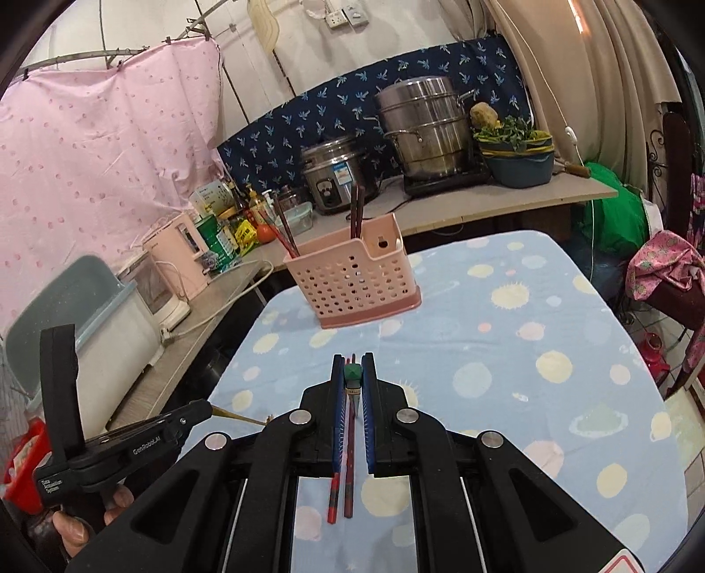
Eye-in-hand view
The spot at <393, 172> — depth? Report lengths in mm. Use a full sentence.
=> In this image, the depth of the spot at <393, 172> is roughly 1136 mm.
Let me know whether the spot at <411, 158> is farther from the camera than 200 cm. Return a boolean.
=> false
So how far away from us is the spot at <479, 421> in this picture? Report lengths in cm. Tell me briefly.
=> The depth of the spot at <479, 421> is 24.0 cm.
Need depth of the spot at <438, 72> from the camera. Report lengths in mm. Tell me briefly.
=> The depth of the spot at <438, 72> is 786 mm.
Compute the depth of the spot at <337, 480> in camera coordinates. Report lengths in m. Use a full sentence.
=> The spot at <337, 480> has a depth from the camera of 0.243 m.
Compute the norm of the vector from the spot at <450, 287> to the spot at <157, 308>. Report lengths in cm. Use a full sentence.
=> The segment joining the spot at <450, 287> and the spot at <157, 308> has a length of 73.5 cm.
